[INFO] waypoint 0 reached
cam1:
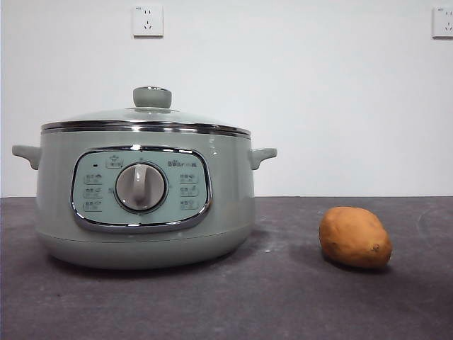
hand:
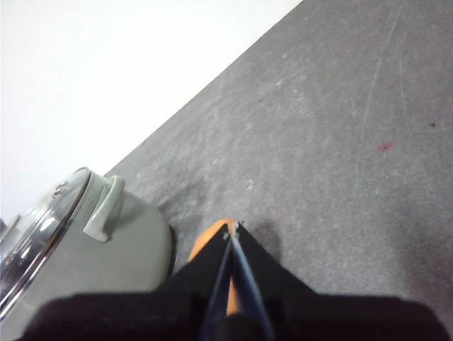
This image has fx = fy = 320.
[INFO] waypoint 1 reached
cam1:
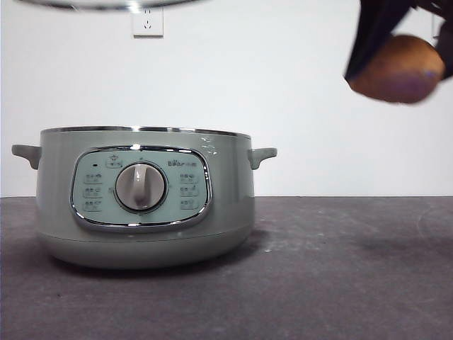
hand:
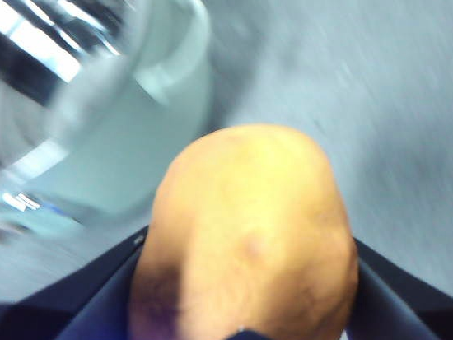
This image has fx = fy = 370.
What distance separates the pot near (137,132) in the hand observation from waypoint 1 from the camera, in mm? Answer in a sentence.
The picture puts the pot near (137,132) in the hand observation from waypoint 1 at a depth of 255 mm.
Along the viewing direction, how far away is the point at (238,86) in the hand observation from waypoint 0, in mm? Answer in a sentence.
Seen from the camera, the point at (238,86) in the hand observation from waypoint 0 lies at a depth of 621 mm.
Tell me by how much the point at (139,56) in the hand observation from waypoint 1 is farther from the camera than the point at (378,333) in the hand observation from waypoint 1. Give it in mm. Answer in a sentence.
With the point at (378,333) in the hand observation from waypoint 1 set to zero depth, the point at (139,56) in the hand observation from waypoint 1 sits at 137 mm.
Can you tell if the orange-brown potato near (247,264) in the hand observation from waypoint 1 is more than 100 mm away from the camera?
No
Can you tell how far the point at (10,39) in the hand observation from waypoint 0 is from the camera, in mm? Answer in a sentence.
The picture puts the point at (10,39) in the hand observation from waypoint 0 at a depth of 748 mm.
